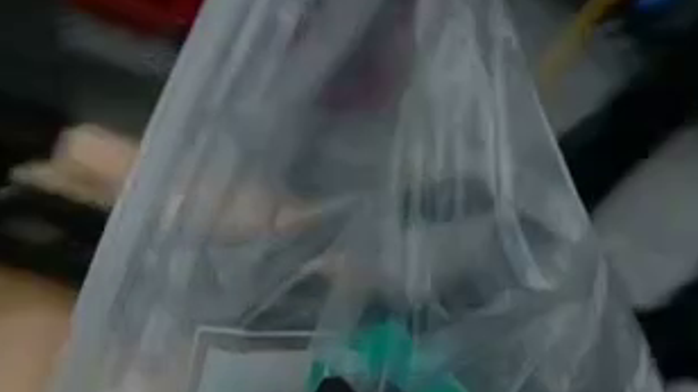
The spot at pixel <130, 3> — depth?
About 1.71 meters
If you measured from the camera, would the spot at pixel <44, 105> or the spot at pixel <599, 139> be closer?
The spot at pixel <44, 105>
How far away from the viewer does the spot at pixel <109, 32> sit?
About 1.76 meters
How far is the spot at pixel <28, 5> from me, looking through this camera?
About 0.40 meters
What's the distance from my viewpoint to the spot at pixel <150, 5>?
About 1.72 meters
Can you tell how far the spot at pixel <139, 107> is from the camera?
About 1.89 meters
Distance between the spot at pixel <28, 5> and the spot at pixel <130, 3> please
About 1.39 meters
